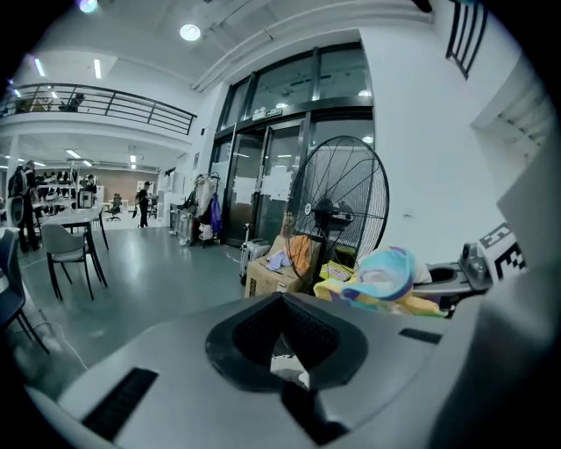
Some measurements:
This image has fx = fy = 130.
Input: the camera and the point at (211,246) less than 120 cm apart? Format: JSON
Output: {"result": false}
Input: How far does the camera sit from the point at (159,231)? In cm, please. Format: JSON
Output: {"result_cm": 285.5}
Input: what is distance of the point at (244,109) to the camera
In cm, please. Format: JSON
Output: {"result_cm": 242.8}
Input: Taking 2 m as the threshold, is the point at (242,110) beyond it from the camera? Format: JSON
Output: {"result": true}
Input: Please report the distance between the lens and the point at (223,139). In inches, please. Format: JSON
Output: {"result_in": 112.2}
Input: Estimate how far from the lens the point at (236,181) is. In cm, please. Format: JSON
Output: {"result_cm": 257.6}
